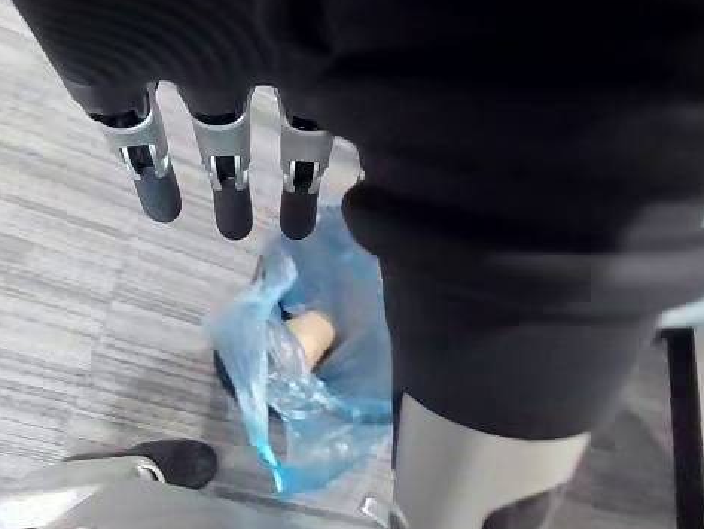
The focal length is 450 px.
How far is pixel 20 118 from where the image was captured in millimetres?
581

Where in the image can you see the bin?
(314, 353)

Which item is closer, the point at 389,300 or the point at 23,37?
the point at 389,300

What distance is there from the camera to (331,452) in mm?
383

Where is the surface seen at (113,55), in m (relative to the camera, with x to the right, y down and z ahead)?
(-0.032, -0.028, 0.061)

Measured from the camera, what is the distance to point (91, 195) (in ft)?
1.939

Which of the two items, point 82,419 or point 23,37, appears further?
point 23,37

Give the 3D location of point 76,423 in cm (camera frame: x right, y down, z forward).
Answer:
(-32.6, 18.9, 50.2)

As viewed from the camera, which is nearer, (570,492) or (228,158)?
(228,158)

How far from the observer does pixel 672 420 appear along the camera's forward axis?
97.1cm

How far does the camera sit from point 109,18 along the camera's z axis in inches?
2.10

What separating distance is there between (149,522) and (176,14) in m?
0.248

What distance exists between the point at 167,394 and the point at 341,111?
0.584 metres

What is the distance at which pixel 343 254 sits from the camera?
0.508m

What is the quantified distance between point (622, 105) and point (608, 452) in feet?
3.312

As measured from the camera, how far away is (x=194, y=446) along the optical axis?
1.782ft

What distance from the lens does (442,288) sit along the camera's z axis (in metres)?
0.056

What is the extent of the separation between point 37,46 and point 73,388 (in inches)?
18.83
